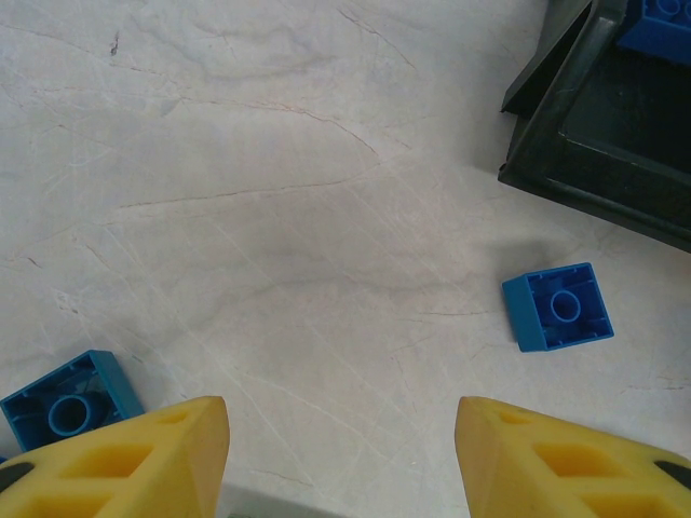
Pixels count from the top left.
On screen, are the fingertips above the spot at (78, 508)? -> Yep.
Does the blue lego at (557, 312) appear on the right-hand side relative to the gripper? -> Yep.
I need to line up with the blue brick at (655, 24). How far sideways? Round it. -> Right: 16 centimetres.
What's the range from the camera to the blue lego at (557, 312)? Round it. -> 18 centimetres.
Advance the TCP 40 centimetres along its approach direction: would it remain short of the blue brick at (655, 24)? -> Nope.
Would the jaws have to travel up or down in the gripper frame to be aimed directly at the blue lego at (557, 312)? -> Down.
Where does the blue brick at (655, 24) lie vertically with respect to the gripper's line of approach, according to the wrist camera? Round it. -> Up: 9 centimetres.
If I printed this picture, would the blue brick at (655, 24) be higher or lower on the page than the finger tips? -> Higher.
